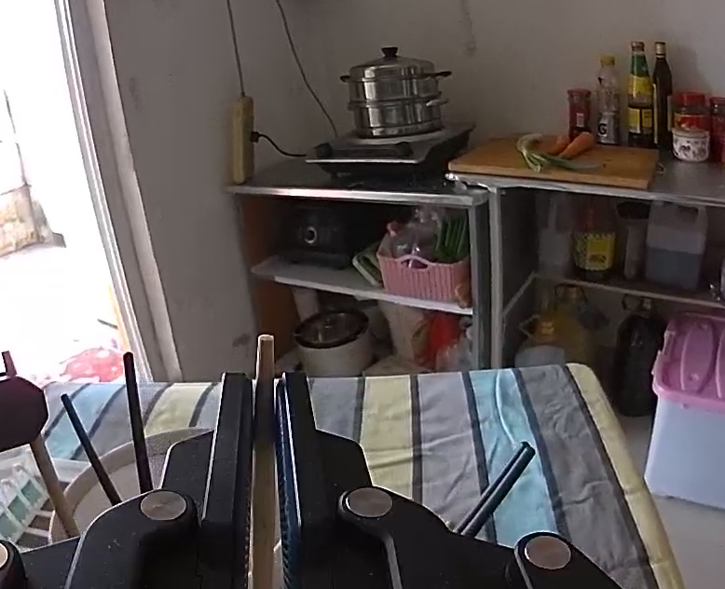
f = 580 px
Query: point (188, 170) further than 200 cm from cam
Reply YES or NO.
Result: NO
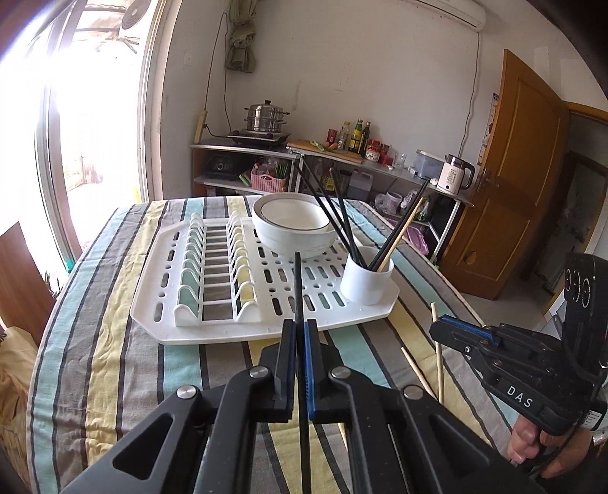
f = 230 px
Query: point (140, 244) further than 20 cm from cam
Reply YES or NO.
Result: YES
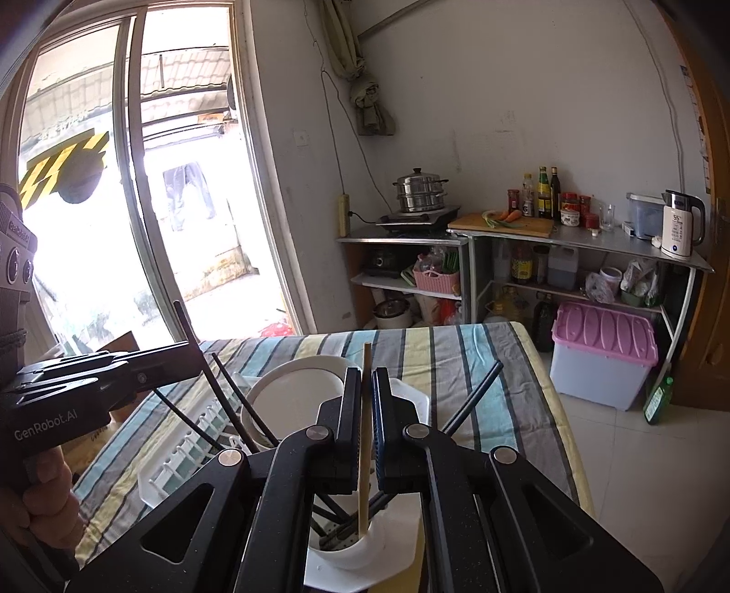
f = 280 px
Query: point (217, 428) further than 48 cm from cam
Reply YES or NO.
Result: NO
